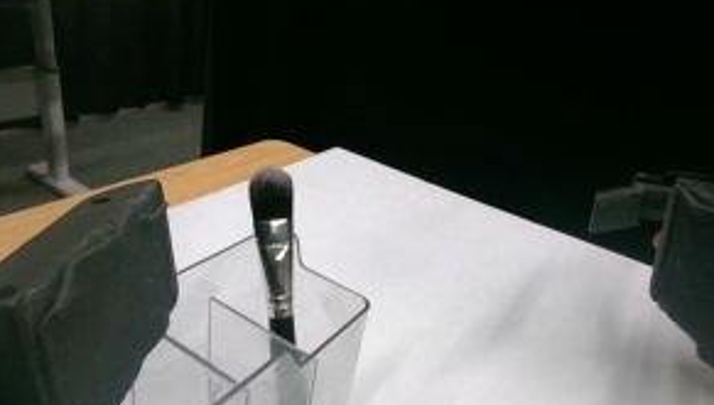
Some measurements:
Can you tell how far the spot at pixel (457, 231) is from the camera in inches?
20.1 inches
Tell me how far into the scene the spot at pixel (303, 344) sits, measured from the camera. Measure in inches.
10.3 inches
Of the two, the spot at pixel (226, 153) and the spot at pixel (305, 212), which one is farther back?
the spot at pixel (226, 153)
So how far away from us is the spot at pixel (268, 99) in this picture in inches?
52.5 inches
